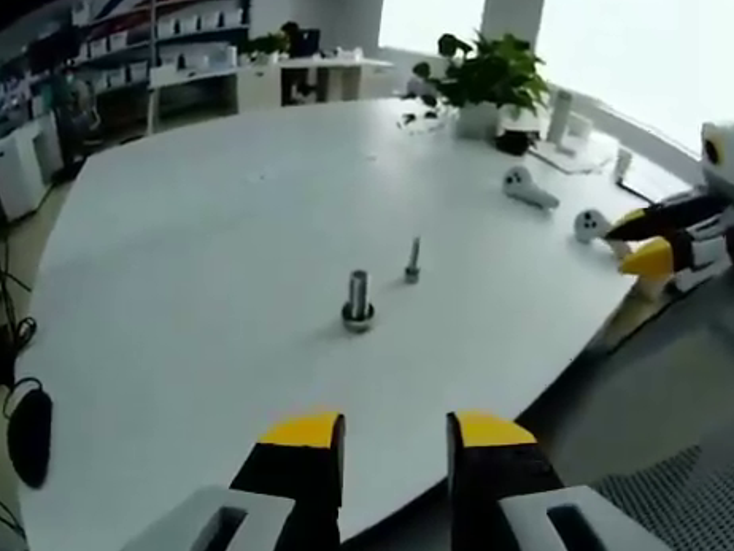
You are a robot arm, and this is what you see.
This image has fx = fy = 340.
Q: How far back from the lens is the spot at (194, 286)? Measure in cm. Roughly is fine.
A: 39 centimetres
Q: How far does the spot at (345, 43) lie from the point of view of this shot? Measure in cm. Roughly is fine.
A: 408 centimetres
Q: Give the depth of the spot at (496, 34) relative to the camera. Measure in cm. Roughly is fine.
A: 234 centimetres
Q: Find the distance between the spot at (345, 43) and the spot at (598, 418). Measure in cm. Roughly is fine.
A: 523 centimetres
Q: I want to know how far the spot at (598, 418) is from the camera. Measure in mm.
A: 264 millimetres
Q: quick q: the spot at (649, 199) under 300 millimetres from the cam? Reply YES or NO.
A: NO
